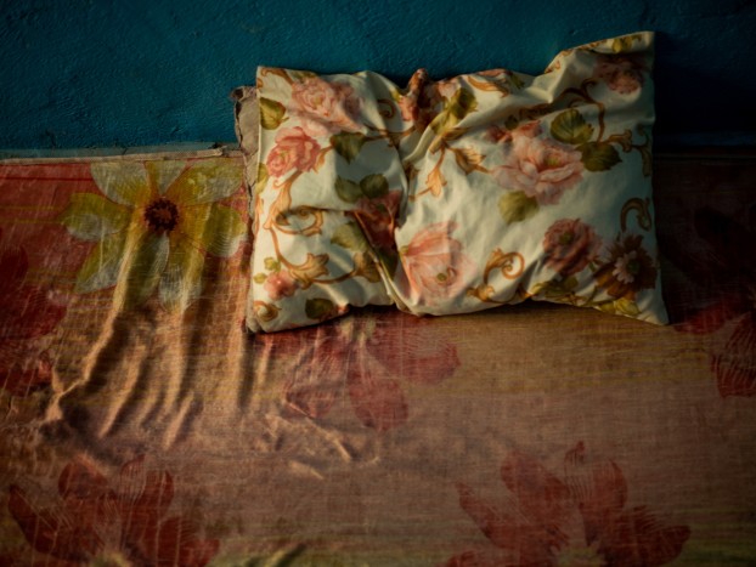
Prompt: From this vantage point, how far off is the pillow in m?
Response: 1.30 m.

Prompt: What's the end-to-end length of the pillow in m?
Response: 0.58 m.

